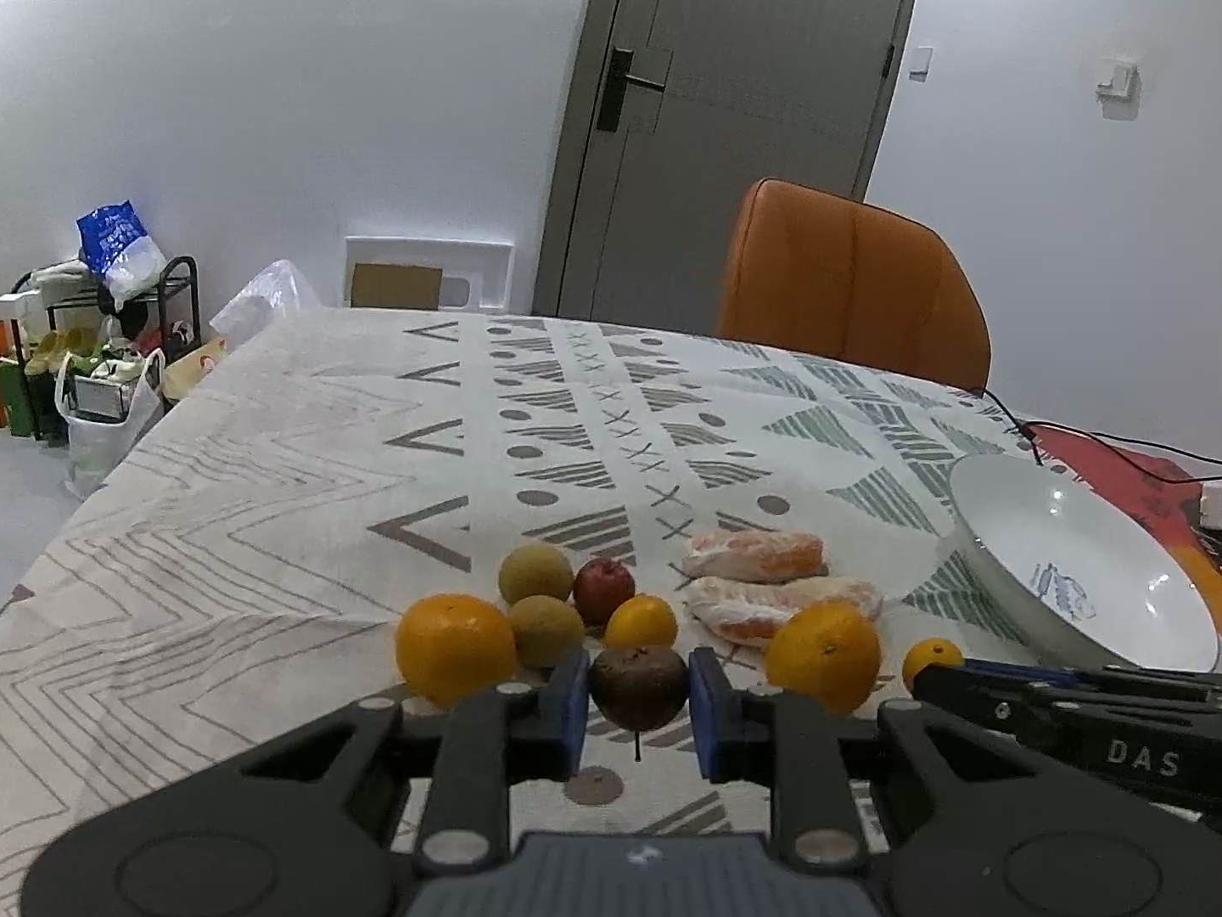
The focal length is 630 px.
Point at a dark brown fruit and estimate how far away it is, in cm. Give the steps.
Position in the image: (641, 687)
Opposite edges: (639, 647), (639, 731)
Span in pixels = 731 - 647 = 84 px
Physical span ≈ 1.9 cm
Depth = focal length × physical span / span in pixels = 630 × 1.9 / 84 = 14.2 cm
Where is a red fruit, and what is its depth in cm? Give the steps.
Position in the image: (603, 583)
Opposite edges: (580, 569), (617, 606)
Span in pixels = √((617 - 580)² + (606 - 569)²) = 52 px
Physical span ≈ 1.9 cm
Depth = focal length × physical span / span in pixels = 630 × 1.9 / 52 = 23.0 cm
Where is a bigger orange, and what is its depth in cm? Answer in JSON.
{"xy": [452, 644], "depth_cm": 17.8}
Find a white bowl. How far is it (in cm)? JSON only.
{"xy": [1084, 583], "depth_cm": 32.5}
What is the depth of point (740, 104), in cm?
140.8
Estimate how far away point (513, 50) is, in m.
1.233
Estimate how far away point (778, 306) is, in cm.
73.4
